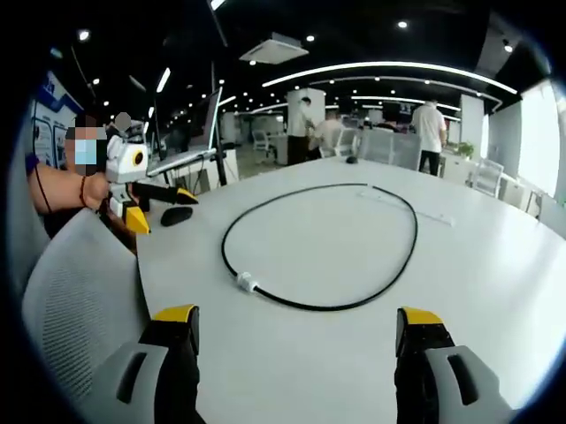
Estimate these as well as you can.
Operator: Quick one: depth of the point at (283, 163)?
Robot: 433 cm
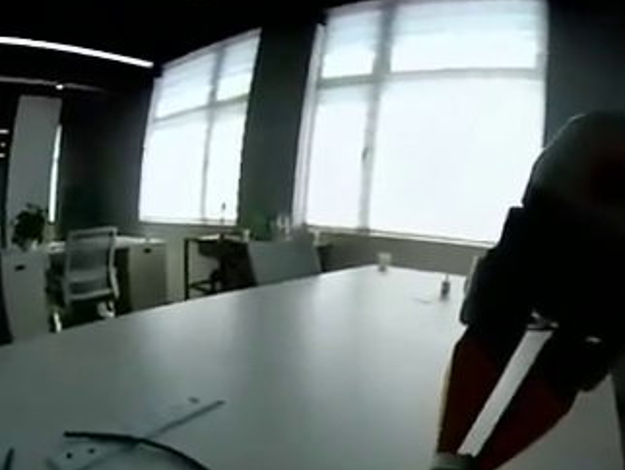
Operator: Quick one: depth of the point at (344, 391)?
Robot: 63 cm
